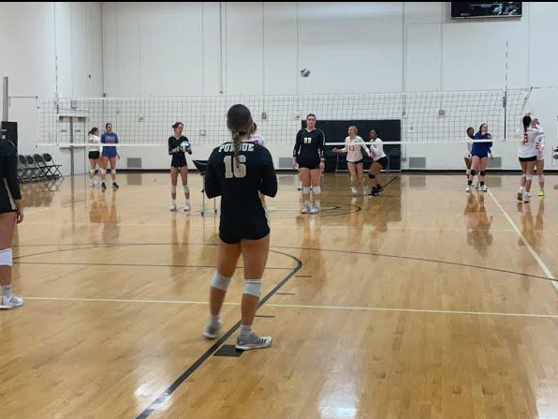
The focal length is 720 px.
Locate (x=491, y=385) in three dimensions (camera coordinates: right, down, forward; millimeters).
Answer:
(1209, 1003, 4138)

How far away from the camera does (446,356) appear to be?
4.70 m

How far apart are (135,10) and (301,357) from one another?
23607 mm

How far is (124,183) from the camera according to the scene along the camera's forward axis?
20817mm

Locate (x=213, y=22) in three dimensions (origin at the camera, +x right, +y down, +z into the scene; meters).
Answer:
(-2.34, -6.71, 26.09)

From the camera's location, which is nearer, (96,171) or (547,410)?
(547,410)

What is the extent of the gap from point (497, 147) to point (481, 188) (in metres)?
8.37

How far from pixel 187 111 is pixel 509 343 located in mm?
22914

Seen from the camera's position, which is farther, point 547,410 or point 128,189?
point 128,189

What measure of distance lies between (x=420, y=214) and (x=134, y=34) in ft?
56.1

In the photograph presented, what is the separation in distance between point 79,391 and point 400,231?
7068 mm

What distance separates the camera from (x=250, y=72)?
26.2m

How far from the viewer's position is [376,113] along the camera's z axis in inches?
1003

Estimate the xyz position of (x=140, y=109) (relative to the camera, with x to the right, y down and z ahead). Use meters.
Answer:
(-5.01, -3.64, 26.24)

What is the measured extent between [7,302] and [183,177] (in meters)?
7.20

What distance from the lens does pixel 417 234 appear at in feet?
33.4

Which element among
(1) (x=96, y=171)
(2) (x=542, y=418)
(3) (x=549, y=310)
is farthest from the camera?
(1) (x=96, y=171)

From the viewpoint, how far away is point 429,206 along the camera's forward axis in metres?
14.0

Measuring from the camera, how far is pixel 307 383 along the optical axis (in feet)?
13.8

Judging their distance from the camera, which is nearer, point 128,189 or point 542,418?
point 542,418

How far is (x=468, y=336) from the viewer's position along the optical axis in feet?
16.9

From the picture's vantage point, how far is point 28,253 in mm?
8749

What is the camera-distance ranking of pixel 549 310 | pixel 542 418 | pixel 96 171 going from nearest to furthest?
pixel 542 418 → pixel 549 310 → pixel 96 171
